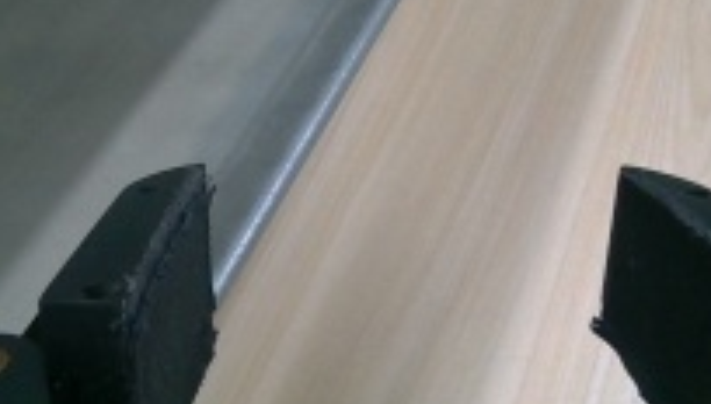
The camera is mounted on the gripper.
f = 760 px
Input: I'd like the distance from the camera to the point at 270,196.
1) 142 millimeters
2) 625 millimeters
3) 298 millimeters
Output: 3
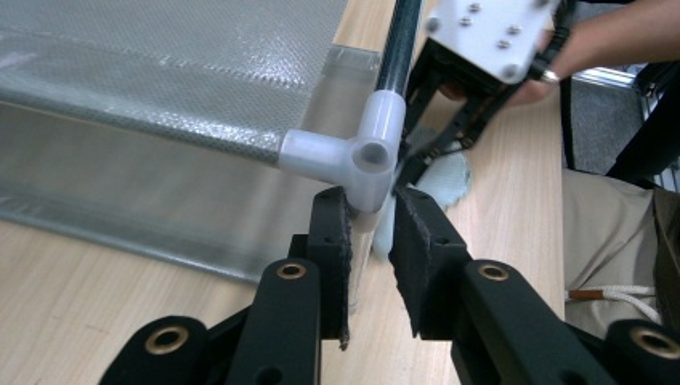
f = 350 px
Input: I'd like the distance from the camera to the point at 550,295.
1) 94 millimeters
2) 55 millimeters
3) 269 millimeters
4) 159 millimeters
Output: 3
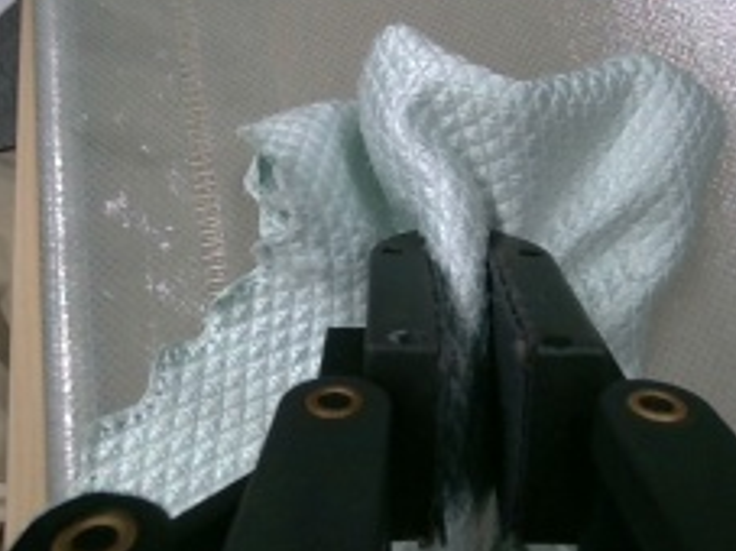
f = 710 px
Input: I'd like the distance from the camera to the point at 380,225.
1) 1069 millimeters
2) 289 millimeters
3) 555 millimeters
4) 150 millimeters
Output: 4
